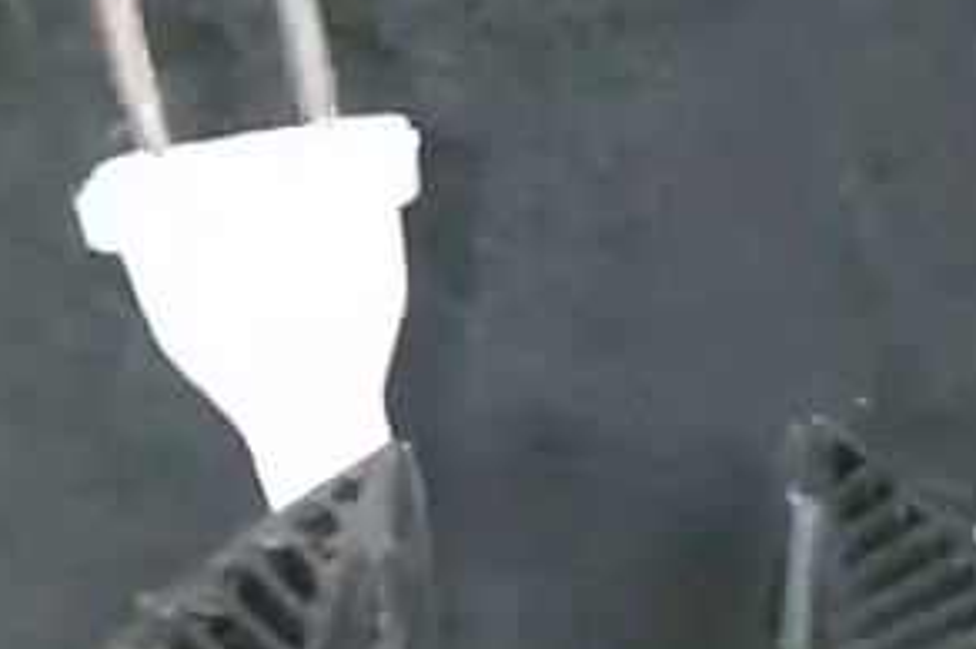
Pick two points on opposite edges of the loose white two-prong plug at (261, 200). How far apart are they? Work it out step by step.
Real span ≈ 2.6 cm
Opposite edges: (130, 285), (394, 114)
Span in the image = √((394 − 130)² + (285 − 114)²) = 315 px
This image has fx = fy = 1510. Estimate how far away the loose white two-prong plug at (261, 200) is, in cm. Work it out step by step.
Distance = focal length × real span / span in the image = 1510 × 2.6 / 315 = 12.5 cm
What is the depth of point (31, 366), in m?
0.128
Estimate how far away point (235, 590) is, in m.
0.106
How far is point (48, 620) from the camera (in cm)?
13.9
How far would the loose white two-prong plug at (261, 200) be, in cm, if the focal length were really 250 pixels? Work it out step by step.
Distance = focal length × real span / span in the image = 250 × 2.6 / 315 = 2.1 cm
